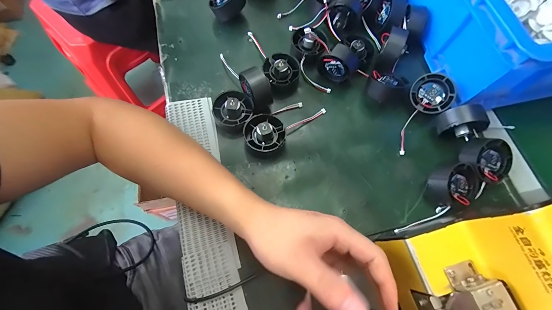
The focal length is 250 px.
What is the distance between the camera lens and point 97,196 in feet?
3.467

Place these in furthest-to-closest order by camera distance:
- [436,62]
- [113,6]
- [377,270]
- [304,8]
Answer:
[113,6] → [304,8] → [436,62] → [377,270]

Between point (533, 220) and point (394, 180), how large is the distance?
158mm

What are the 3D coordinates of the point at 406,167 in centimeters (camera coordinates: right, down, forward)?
(16.9, 1.7, 32.9)

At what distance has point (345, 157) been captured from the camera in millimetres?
333

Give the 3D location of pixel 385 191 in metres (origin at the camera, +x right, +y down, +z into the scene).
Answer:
(0.138, 0.045, 0.318)

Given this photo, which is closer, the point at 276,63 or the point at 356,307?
the point at 356,307

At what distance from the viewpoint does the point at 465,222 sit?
0.219 meters

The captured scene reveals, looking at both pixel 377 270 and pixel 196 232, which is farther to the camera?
pixel 196 232

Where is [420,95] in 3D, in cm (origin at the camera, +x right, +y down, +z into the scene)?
(19.6, -8.0, 34.3)

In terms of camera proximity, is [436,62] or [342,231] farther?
[436,62]

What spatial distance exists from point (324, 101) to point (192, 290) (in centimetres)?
28.7

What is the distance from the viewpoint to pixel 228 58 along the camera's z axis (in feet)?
1.253

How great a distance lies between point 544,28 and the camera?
37.0 centimetres

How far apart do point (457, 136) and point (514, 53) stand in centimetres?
10.0

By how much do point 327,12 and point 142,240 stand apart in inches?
19.90

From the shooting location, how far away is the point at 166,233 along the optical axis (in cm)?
46.2

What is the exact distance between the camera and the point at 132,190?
108.6 centimetres

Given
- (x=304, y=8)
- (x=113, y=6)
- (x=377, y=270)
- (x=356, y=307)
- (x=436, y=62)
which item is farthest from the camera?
(x=113, y=6)

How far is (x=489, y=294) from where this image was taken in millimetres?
185

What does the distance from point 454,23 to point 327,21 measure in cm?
16.9

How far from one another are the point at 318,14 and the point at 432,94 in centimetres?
20.8

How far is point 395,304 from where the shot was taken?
192 mm
